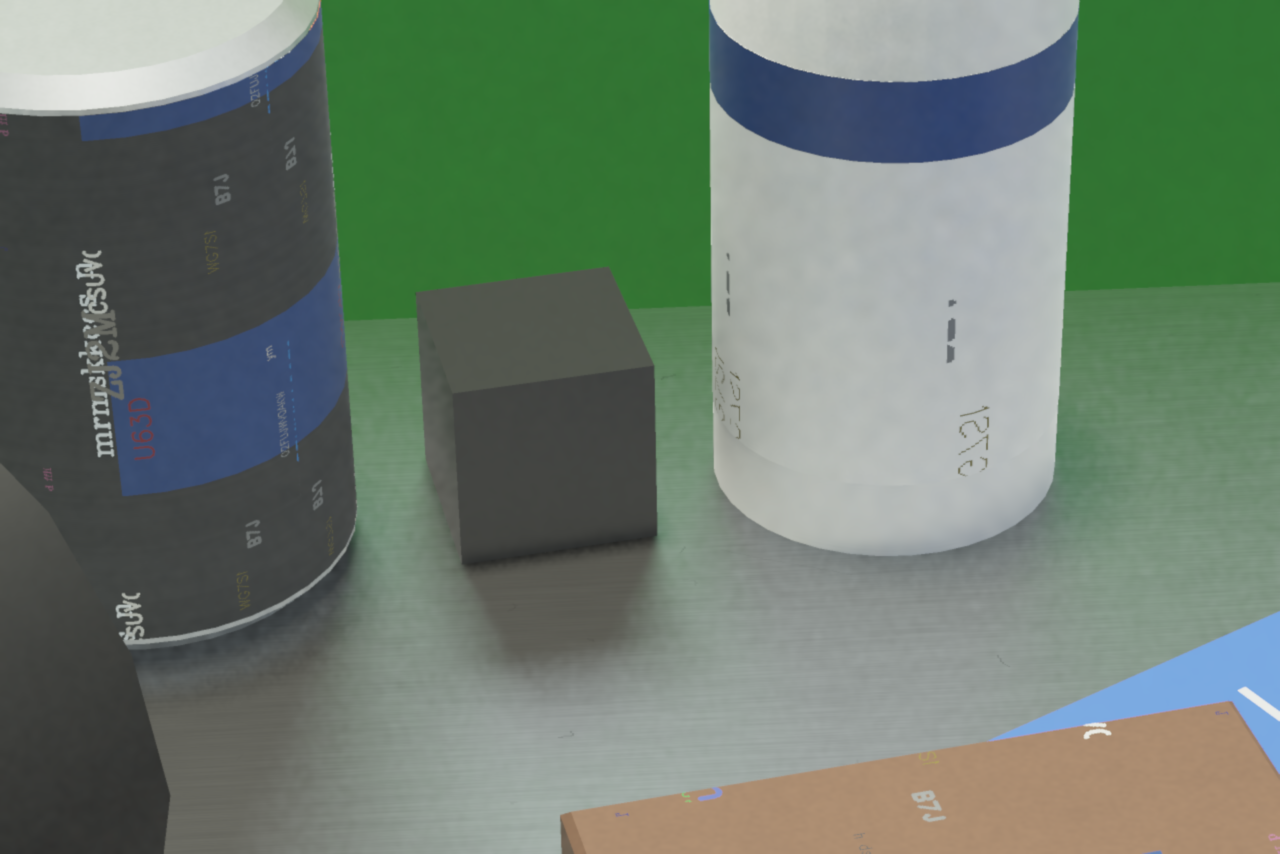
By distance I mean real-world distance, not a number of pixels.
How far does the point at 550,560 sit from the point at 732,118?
87mm

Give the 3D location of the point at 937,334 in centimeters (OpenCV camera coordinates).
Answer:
(5.1, -1.6, 61.5)

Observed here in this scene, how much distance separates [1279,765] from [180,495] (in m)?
0.189

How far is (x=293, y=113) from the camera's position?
22.91 inches

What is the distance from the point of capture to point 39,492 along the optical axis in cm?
59.9

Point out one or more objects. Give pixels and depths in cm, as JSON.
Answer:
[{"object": "block", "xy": [538, 414], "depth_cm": 62.6}]

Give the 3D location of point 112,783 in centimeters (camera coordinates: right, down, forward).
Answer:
(-6.0, 4.0, 40.7)

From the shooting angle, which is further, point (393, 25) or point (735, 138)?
point (393, 25)

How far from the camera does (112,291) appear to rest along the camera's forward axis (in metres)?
0.576

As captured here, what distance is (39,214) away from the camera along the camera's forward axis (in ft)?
1.866

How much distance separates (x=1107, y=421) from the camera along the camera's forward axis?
67.5 centimetres

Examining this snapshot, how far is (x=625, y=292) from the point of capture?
3.385 feet

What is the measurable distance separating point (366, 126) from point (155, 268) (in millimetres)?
427

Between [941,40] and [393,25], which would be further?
[393,25]

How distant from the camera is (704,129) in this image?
39.57 inches

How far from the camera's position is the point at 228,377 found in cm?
59.2

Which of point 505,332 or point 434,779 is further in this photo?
point 505,332

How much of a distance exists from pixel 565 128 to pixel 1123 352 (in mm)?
335
